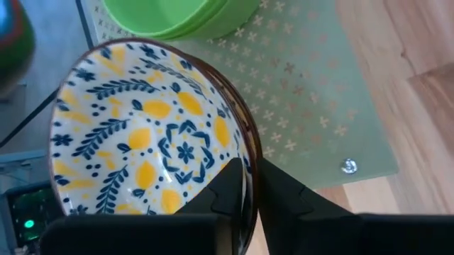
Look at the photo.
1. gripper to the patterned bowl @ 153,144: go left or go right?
Left.
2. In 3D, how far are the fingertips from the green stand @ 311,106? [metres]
Estimated at 0.064 metres.
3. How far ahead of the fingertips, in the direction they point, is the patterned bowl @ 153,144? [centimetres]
Estimated 4.1 centimetres.
